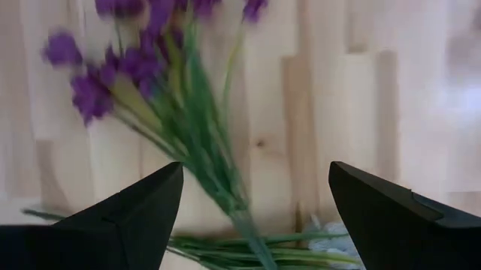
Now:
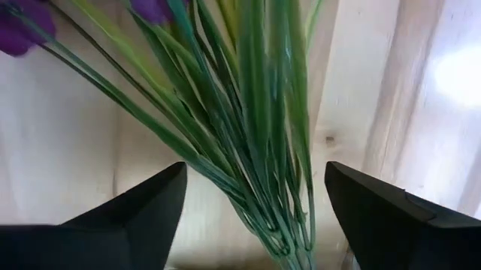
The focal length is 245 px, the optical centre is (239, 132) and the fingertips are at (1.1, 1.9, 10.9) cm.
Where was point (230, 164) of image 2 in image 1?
[194, 160]
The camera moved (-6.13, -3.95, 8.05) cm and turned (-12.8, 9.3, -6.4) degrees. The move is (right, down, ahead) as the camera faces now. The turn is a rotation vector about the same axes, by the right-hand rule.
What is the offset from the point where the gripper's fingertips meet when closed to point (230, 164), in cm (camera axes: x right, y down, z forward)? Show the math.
In image 1: (194, 160)
Lens distortion: small
With the camera's turn undone = (194, 160) rotated by (12.8, -9.3, 6.4) degrees = (151, 97)
Parallax in x = 151 - 230 = -79 px
Pixels from centre = 151 - 239 = -88 px
Depth = (focal length * move right - pixels from centre * move ahead) / parallax = (245 * (-6.13) - (-88) * 8.05) / (-79) = (-1501.85 - (-708.4)) / (-79) = -793.45 / (-79) = 10.0 cm
Right of the camera = (x - centre x) * depth / focal length = (230 - 239) * 10.0 / 245 = -0.4 cm
Down from the camera = (y - centre y) * depth / focal length = (164 - 132) * 10.0 / 245 = 1.3 cm
Offset = (right, down, depth) - fingertips = (-0.4, 1.3, 10.0) - (1.1, 1.9, 10.9) = (-1.5, -0.6, -0.9) cm
Would the fingertips close on that exact spot? yes
